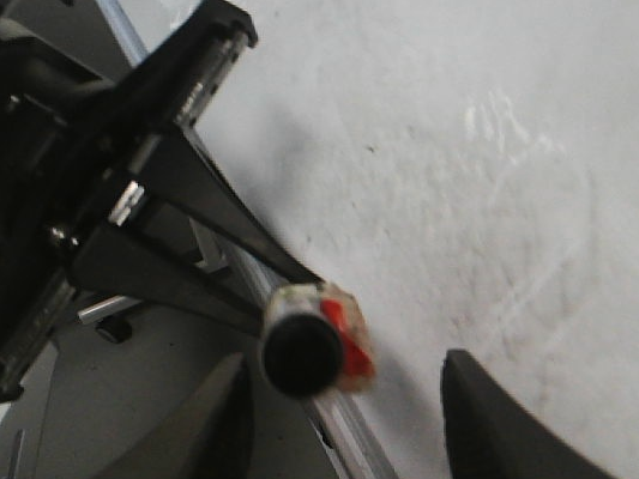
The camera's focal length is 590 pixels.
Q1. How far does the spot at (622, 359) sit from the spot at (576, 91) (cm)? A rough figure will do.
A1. 9

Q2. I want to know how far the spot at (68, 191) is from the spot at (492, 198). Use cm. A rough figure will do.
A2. 15

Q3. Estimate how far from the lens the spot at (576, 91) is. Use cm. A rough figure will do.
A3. 20

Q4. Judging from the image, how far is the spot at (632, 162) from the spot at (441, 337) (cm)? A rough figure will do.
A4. 9

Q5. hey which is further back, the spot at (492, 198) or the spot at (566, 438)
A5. spot at (492, 198)

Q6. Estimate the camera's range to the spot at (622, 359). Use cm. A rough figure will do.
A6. 18

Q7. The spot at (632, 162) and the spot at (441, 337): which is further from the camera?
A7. spot at (441, 337)

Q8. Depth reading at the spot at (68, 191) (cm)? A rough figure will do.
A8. 20

